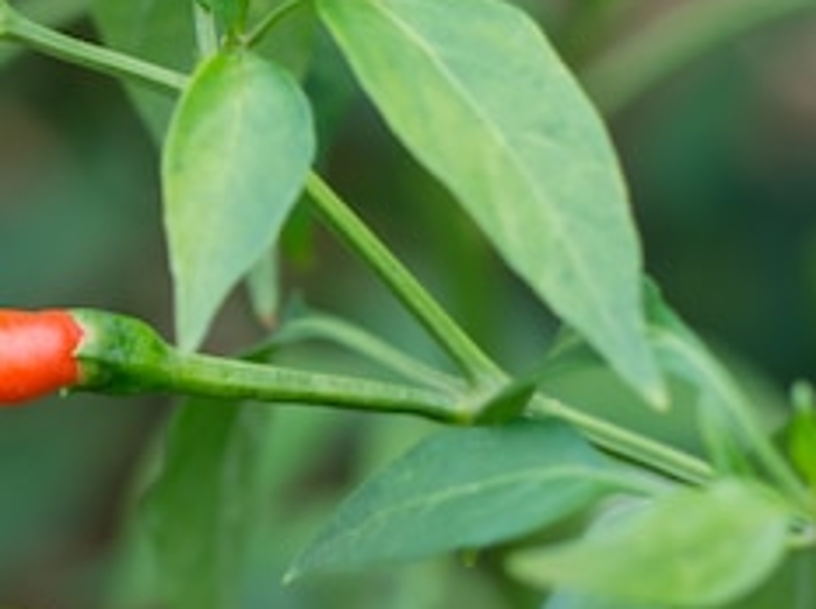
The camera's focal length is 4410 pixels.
Input: How far off is the chili pepper stem at pixel (239, 379) from the green leaf at pixel (506, 148)?
Output: 1.1 inches
Input: Looking at the picture, what's the actual width of the chili pepper stem at pixel (239, 379)?
Output: 0.1 inches
Input: Looking at this picture, how long is the chili pepper stem at pixel (239, 379)?
Output: 1.2 inches
